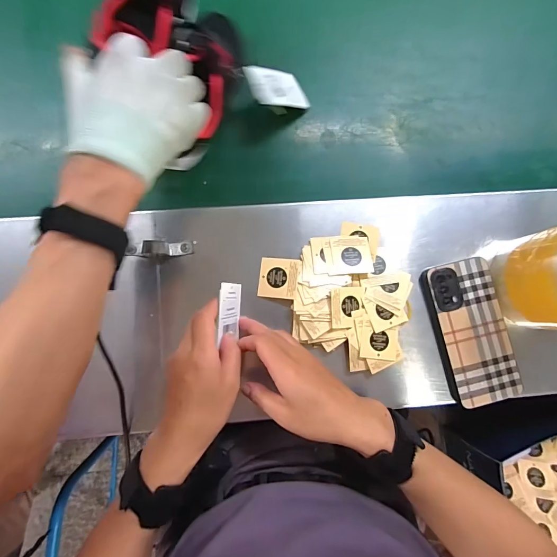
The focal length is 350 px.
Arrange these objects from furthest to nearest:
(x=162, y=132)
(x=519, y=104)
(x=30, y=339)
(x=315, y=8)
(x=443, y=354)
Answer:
(x=315, y=8)
(x=519, y=104)
(x=443, y=354)
(x=162, y=132)
(x=30, y=339)

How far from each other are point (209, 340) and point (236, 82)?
0.277 m

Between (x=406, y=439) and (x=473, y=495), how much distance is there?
0.287 feet

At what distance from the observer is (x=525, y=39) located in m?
0.462

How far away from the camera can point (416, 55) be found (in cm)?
47.5

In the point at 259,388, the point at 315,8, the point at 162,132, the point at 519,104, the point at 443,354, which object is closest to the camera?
the point at 162,132

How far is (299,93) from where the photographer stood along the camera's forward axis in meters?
0.431

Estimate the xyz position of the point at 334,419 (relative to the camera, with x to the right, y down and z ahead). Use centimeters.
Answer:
(4.8, 11.9, 29.4)

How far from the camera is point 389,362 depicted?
386mm

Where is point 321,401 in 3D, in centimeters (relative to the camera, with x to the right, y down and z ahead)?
(3.6, 10.5, 29.8)

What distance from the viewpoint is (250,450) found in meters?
0.357

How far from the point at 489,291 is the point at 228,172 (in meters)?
0.332

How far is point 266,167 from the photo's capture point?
42.4 centimetres

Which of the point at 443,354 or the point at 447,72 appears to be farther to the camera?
the point at 447,72

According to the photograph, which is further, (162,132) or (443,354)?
(443,354)

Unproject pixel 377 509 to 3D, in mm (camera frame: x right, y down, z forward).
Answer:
(87, 202, 306)

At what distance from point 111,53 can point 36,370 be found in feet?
0.806

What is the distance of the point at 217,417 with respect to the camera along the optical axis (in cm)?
30.0

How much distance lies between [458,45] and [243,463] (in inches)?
22.92

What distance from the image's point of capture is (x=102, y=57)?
278 millimetres

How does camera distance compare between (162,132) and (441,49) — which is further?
(441,49)

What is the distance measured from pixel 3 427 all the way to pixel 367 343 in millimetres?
314

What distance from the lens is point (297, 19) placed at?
0.506 meters
